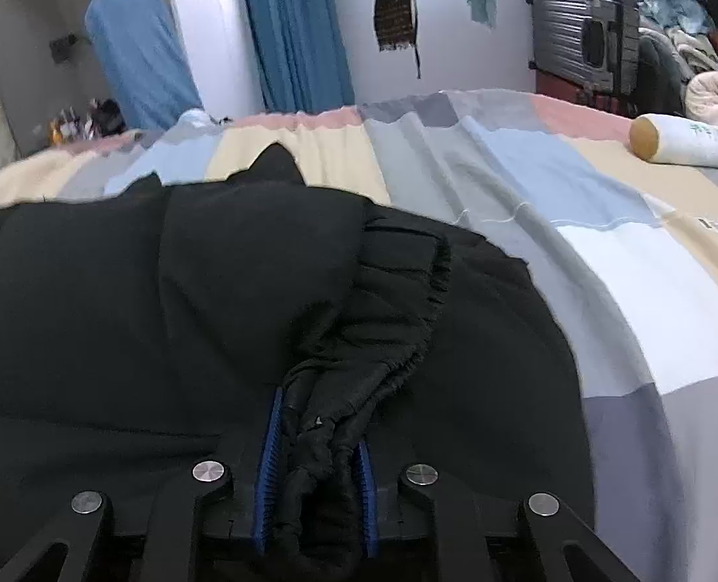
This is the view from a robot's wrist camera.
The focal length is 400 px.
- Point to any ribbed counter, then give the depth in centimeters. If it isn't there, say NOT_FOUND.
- NOT_FOUND
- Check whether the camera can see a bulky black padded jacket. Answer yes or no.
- yes
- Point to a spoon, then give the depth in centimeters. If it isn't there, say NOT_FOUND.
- NOT_FOUND
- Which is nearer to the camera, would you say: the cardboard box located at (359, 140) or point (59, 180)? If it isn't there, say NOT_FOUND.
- NOT_FOUND
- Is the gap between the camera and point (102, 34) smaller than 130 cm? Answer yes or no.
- yes
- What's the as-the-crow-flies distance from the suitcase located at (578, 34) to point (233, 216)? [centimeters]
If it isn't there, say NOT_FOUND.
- 169.7 cm
